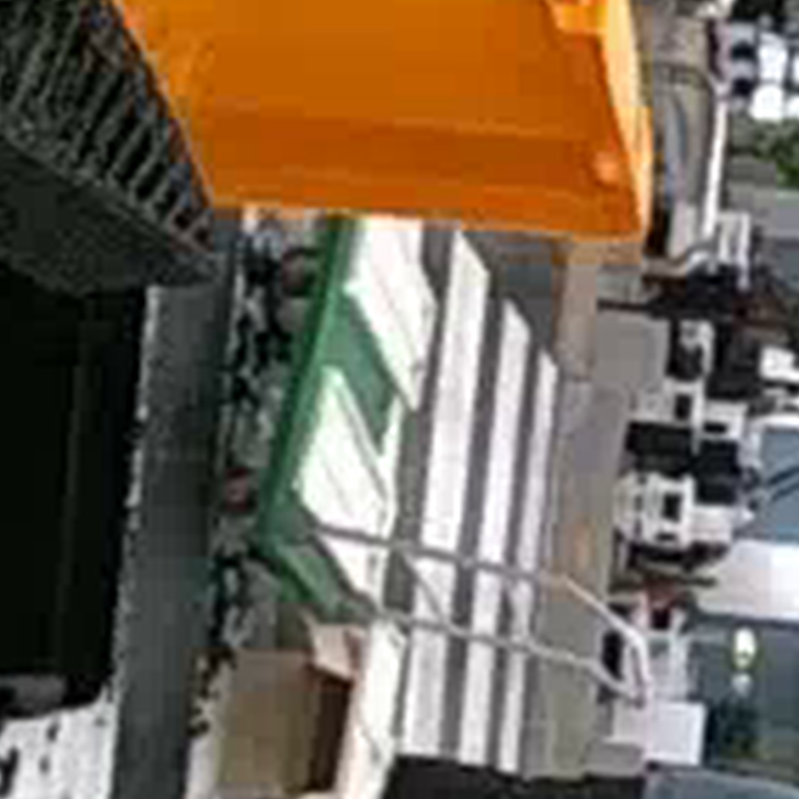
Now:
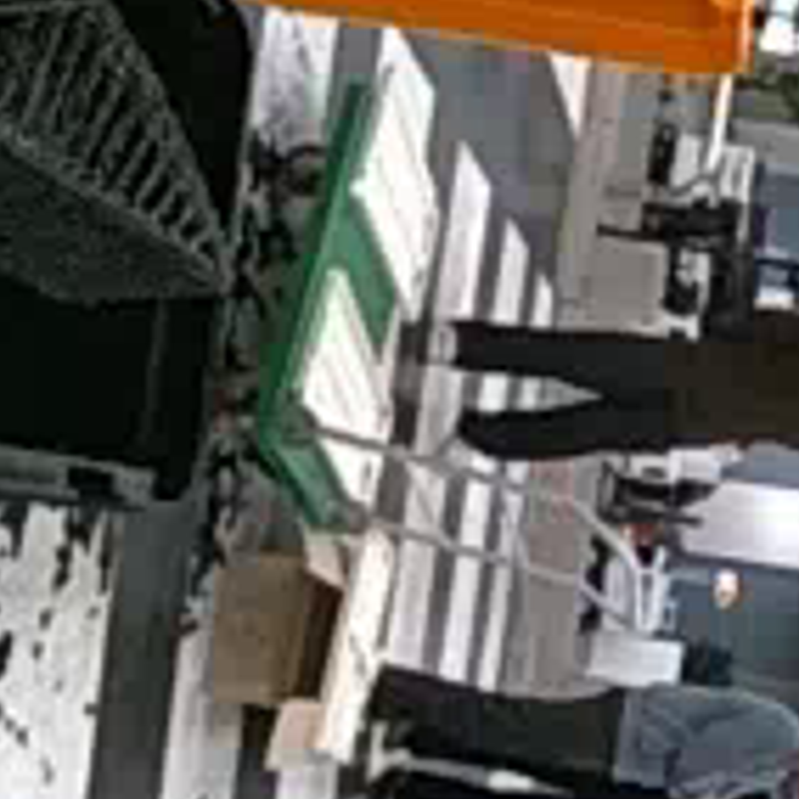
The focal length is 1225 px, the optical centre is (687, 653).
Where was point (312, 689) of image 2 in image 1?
[326, 782]
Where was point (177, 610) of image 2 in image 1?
[187, 713]
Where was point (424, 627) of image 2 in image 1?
[440, 712]
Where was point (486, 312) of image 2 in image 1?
[489, 395]
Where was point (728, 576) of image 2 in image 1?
[746, 636]
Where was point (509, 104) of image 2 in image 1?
hidden
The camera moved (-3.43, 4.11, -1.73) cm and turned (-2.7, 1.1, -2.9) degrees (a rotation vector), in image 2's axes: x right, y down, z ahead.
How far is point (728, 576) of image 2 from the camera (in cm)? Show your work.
Match in image 1: (746, 636)
Lens distortion: small
Corrected for the turn = (746, 636) rotated by (2.7, -1.1, 2.9) degrees = (725, 581)
Parallax in y = 581 − 576 = 5 px, too small to triangulate
Estimated depth ≈ 1209.0 cm
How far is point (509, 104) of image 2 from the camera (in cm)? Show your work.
Match in image 1: hidden, so can't triangulate
Estimated depth ≈ 483.0 cm
